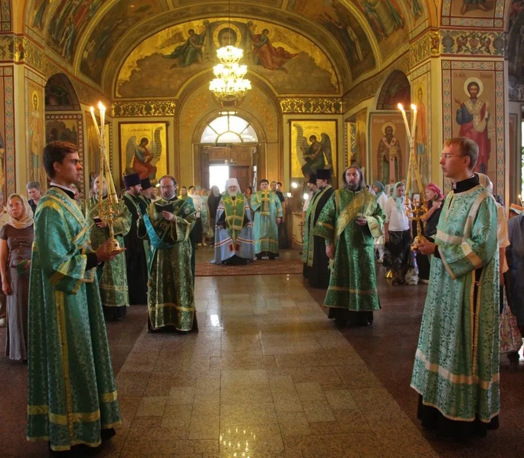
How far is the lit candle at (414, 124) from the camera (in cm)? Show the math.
Edge pixels: (413, 103), (414, 141)
True size ≈ 22.1 cm
Size in the image = √((414 - 413)² + (141 - 103)²) = 38 px
Focal length ≈ 590 px
Distance from the camera = focal length · true size / size in the image = 590 · 22.1 / 38 = 343.1 cm
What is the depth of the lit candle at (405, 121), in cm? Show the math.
Edge pixels: (411, 104), (411, 142)
True size ≈ 25.2 cm
Size in the image = 142 - 104 = 38 px
Distance from the camera = focal length · true size / size in the image = 590 · 25.2 / 38 = 391.3 cm
